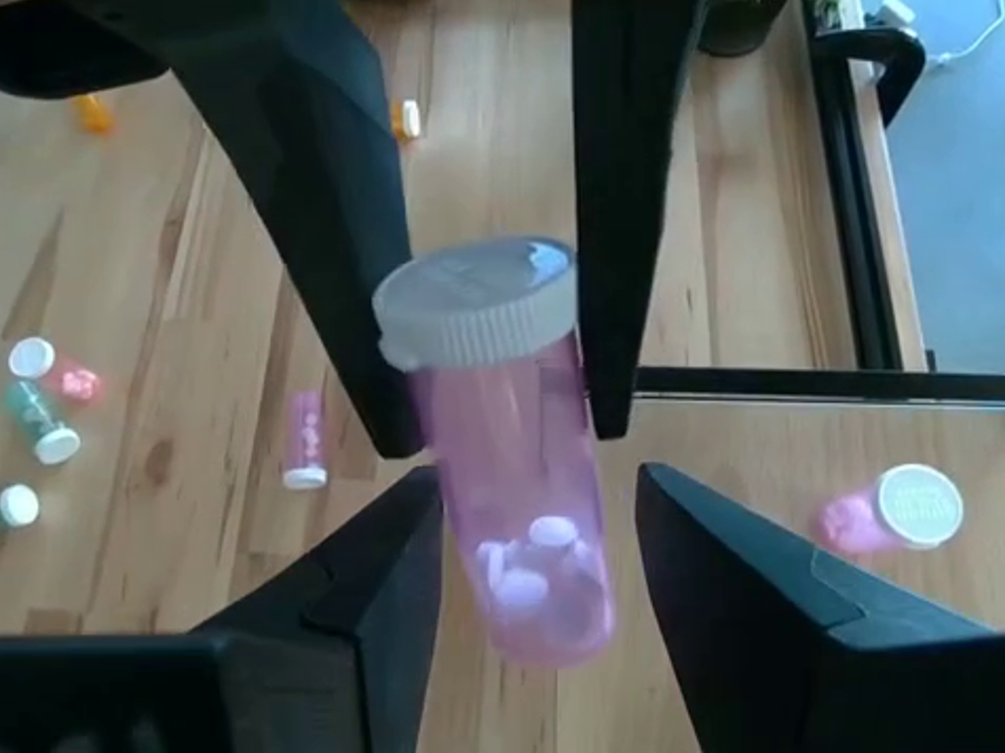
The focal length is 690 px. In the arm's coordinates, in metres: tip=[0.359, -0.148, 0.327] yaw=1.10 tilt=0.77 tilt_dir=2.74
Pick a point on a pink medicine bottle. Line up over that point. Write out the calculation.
Pink medicine bottle: at (516, 500)
Where the gripper would land: (554, 491)
Error right in the image ≈ -0.005 m
Error up in the image ≈ -0.004 m
Image right, in the arm's axes = (cos(yaw), sin(yaw)) = (cos(1.10), sin(1.10)) = (0.454, 0.891)
Image up, in the arm's axes = (-sin(yaw), cos(yaw)) = (-0.891, 0.454)
Move = error right * image right + error up * image up = -0.005 * (0.454, 0.891) + (-0.004) * (-0.891, 0.454) = (0.001, -0.006) m
New position = tip + move = (0.359, -0.148) + (0.001, -0.006) = (0.360, -0.154) m
Length of the move = sqrt(0.001^2 + (-0.006)^2) = 0.006 m
Lined up already (within 0.02 m)? 0.006 < 0.02, so yes
